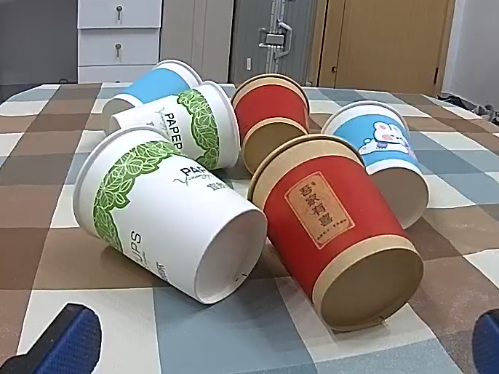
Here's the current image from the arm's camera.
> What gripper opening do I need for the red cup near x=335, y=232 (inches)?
2.6 inches
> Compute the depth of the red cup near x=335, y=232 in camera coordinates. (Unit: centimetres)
22.5 centimetres
